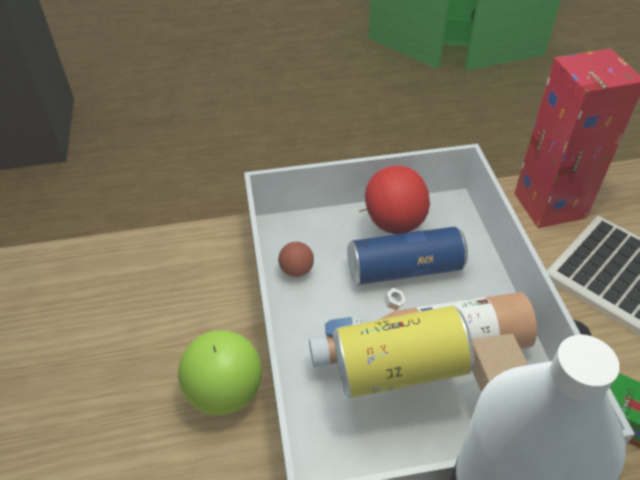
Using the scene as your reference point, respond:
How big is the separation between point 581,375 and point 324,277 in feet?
1.503

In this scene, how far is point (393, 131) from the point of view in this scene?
80.91 inches

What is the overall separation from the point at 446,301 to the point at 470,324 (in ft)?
0.302

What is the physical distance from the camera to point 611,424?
348 millimetres

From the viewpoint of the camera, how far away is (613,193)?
85.5 cm

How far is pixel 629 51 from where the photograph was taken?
2.363 metres

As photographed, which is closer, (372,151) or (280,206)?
(280,206)

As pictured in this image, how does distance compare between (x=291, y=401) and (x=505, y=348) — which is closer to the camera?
(x=505, y=348)

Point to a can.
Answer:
(407, 255)

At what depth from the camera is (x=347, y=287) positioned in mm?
747

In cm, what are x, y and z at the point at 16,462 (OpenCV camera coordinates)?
(-29.4, 21.5, 61.1)

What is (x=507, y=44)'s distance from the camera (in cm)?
225.6

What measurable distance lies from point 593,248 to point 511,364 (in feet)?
0.834

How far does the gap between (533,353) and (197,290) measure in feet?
1.271

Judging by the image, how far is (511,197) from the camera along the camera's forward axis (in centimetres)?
85.1

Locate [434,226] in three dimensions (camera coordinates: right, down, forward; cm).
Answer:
(14.7, -1.7, 81.3)

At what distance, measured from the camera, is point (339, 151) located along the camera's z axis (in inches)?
78.35

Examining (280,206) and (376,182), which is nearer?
(376,182)
